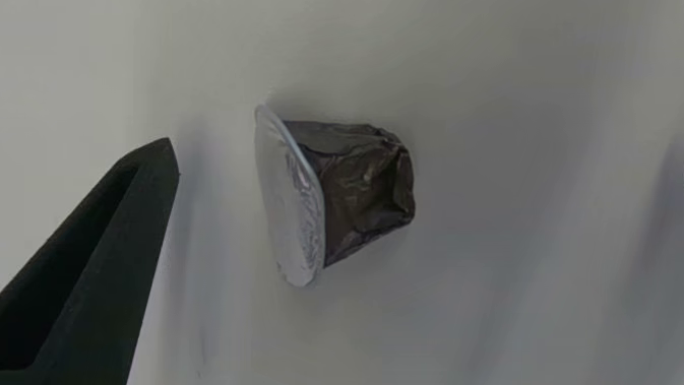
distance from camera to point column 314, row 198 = 11.7 cm
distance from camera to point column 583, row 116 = 13.0 cm
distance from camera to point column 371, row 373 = 16.6 cm
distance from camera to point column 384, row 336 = 16.0 cm
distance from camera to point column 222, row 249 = 15.3 cm
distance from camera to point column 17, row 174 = 14.9 cm
